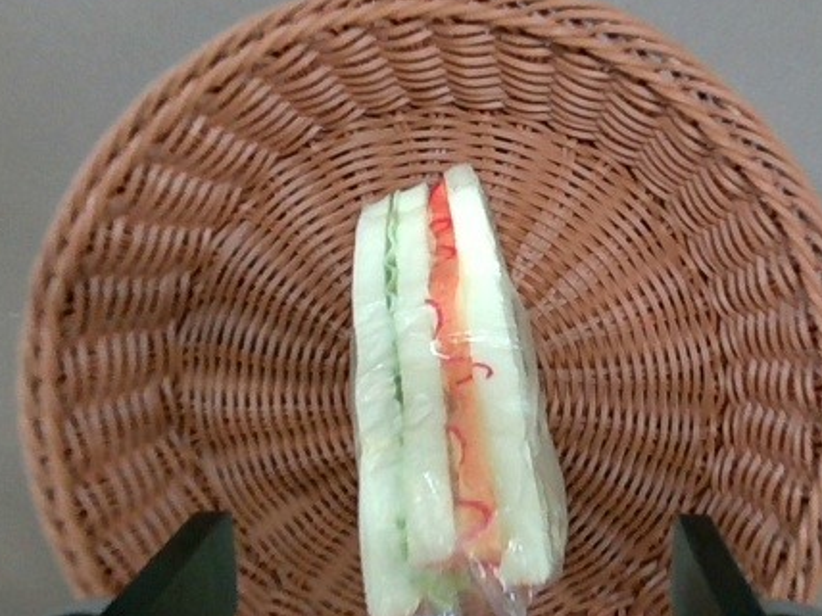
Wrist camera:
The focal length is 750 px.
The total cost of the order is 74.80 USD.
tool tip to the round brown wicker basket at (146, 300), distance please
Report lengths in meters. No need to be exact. It's 0.18 metres.
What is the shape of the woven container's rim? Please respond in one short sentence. The rim of the woven container is round.
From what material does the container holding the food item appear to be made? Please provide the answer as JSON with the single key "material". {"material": "wicker"}
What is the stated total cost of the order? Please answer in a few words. 74.80 USD
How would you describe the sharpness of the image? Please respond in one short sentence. The image is somewhat soft, with blurring noticeable towards the left edge.
